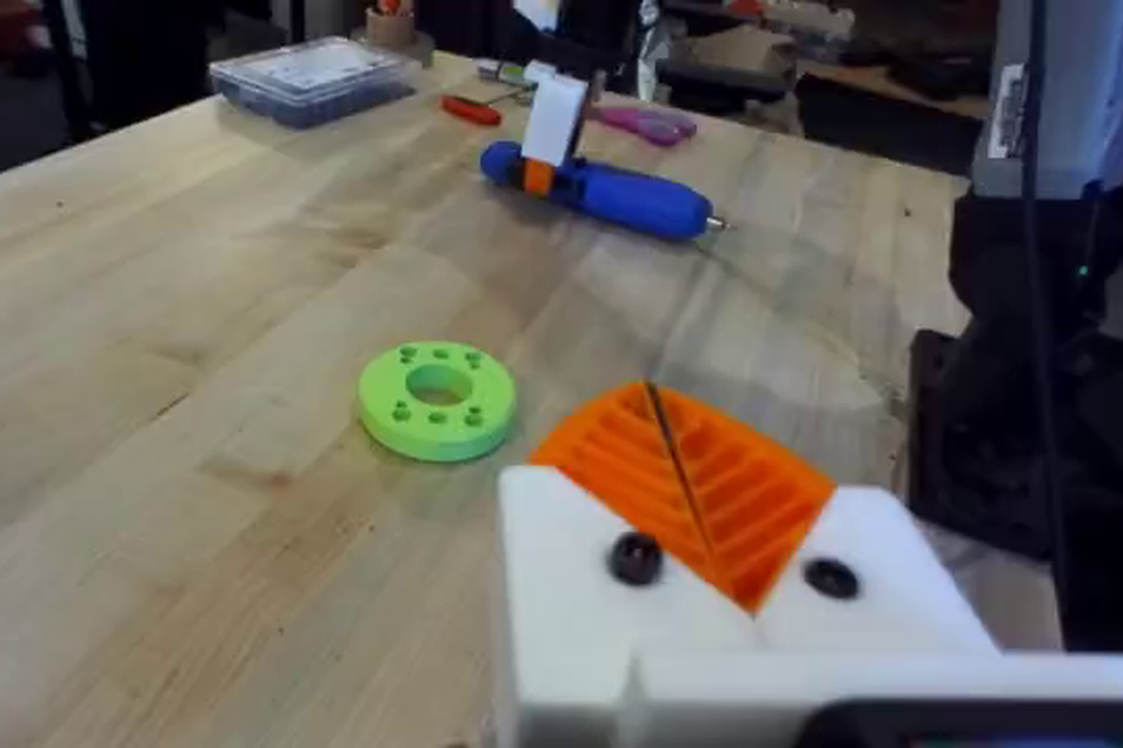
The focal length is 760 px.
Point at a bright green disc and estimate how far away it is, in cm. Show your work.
Pixel: (437, 387)
Opposite edges: (360, 401), (514, 401)
Size in pixels = 514 - 360 = 154 px
True size: about 8.4 cm
Depth = focal length * true size / size in pixels = 760 * 8.4 / 154 = 41.5 cm
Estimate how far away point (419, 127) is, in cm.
78.7
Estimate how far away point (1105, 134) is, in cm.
36.6
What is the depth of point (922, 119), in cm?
162.0
